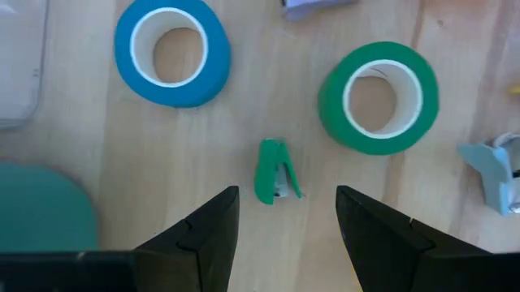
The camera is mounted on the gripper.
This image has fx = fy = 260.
Input: From the tips of the fingers, how far forward along the approach axis is the small green staple remover in cm? A rough figure will do.
Output: 4
